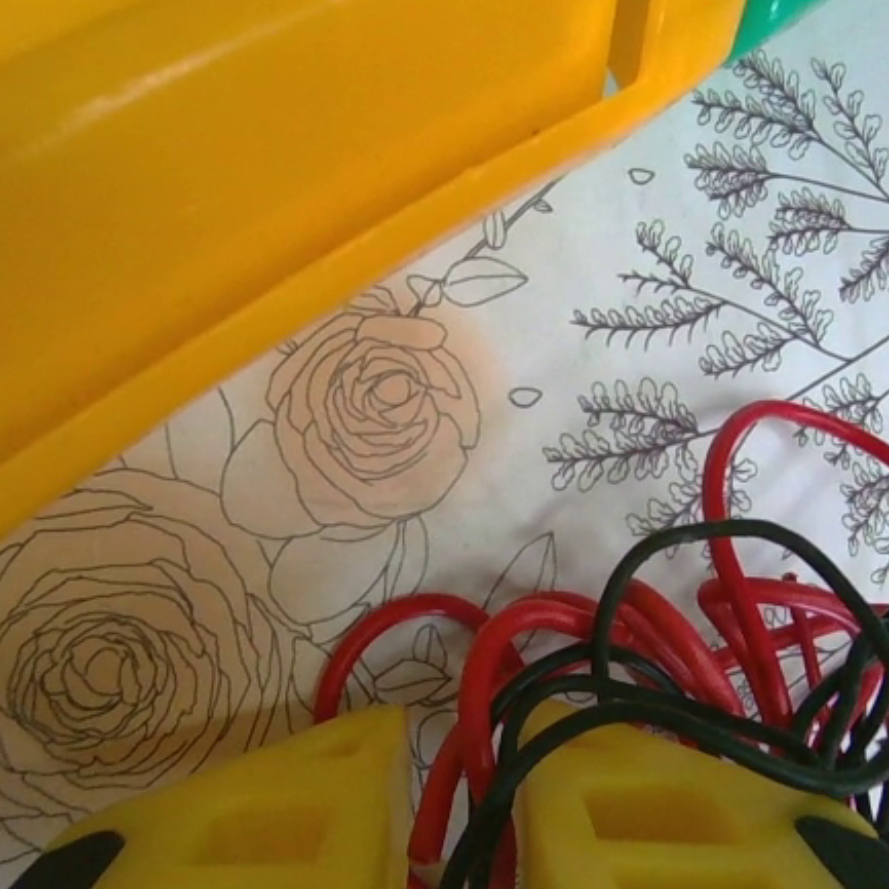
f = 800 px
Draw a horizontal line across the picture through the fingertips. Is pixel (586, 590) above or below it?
Above.

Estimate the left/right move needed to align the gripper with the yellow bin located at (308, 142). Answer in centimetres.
Left by 1.1 centimetres.

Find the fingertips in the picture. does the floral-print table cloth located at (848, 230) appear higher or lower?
Higher.

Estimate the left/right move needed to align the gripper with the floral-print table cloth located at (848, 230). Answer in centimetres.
Right by 6.4 centimetres.

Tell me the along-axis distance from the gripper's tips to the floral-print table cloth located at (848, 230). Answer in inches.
2.5 inches.

